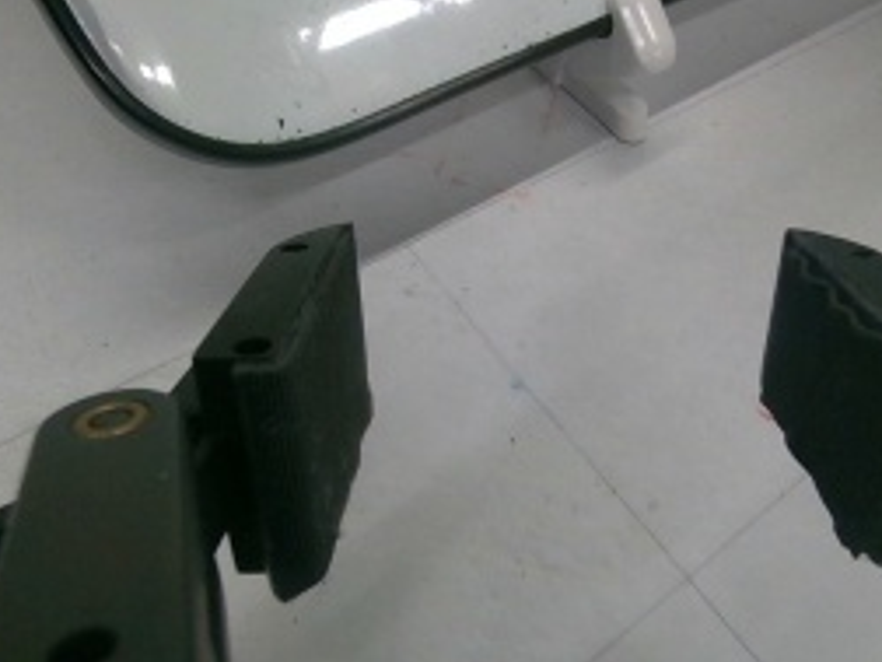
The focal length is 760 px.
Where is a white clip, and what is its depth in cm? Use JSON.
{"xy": [631, 54], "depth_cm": 17.6}
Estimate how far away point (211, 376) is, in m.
0.08
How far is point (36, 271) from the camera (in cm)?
15.8
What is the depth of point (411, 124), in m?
0.20
